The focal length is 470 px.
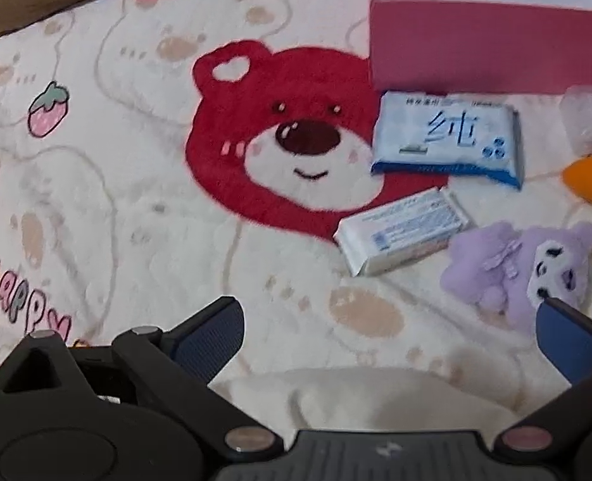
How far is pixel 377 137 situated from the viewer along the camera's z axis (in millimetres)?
373

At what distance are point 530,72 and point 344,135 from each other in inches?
6.77

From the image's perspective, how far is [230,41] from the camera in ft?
1.518

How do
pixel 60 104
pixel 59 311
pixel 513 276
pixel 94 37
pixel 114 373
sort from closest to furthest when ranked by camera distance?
pixel 114 373 → pixel 513 276 → pixel 59 311 → pixel 60 104 → pixel 94 37

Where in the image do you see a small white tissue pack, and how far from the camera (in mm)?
[402, 232], 325 mm

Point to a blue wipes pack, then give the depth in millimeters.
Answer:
(446, 139), 353 millimeters

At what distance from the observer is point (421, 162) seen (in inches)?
13.89

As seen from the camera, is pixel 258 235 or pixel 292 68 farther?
pixel 292 68

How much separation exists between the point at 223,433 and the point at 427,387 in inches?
7.02

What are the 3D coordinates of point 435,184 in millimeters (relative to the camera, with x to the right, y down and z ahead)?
(111, -44, 364)

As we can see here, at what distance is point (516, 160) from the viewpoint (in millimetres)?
349

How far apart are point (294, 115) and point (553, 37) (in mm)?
231

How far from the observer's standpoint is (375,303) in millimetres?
314

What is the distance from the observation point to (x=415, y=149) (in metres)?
0.356

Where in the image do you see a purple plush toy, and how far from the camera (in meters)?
(518,266), 0.279 meters

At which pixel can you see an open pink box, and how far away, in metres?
(513, 45), 0.324 metres

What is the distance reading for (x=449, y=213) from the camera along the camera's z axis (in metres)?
0.329

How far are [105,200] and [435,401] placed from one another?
1.042 ft

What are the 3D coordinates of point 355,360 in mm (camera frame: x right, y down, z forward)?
(37, 78, 299)

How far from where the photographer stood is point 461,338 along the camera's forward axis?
0.291m

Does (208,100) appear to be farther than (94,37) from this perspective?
No
